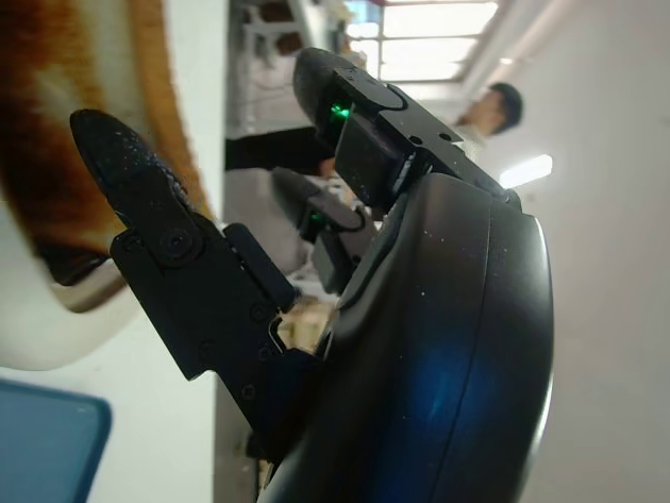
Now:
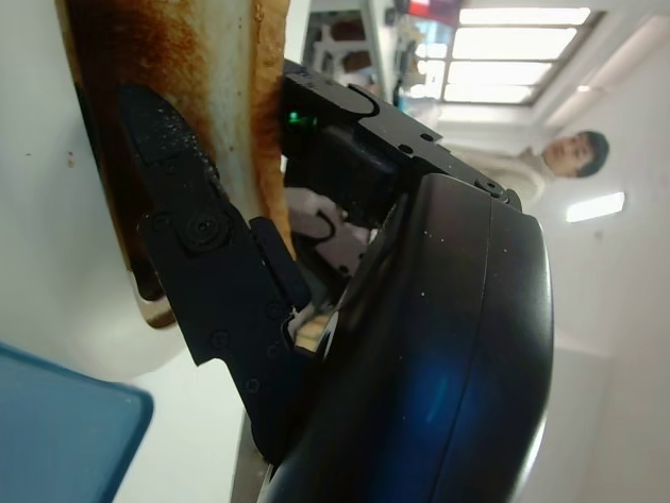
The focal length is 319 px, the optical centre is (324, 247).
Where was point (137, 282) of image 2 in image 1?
[50, 269]
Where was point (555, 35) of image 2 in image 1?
[477, 10]
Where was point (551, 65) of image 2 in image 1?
[475, 40]
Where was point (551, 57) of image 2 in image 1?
[474, 33]
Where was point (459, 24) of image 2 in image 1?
[387, 3]
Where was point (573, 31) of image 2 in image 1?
[494, 6]
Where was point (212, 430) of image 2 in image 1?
[181, 429]
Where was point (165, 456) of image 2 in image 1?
[133, 462]
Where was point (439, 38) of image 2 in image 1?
[370, 17]
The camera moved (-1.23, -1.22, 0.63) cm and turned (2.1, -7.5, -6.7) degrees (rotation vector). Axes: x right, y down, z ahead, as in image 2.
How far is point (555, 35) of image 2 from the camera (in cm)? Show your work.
Match in image 1: (477, 10)
Lens distortion: small
Without the rotation = (477, 10) rotated by (-2.1, 7.5, 6.7) degrees = (556, 32)
Shift in y = 32 - 35 = -3 px, too small to triangulate
Depth by eye ≈ 277.2 cm
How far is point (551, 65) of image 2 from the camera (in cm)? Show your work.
Match in image 1: (475, 40)
Lens distortion: small
Without the rotation = (475, 40) rotated by (-2.1, 7.5, 6.7) degrees = (550, 63)
Shift in y = 63 - 65 = -2 px, too small to triangulate
Depth by eye ≈ 301.1 cm
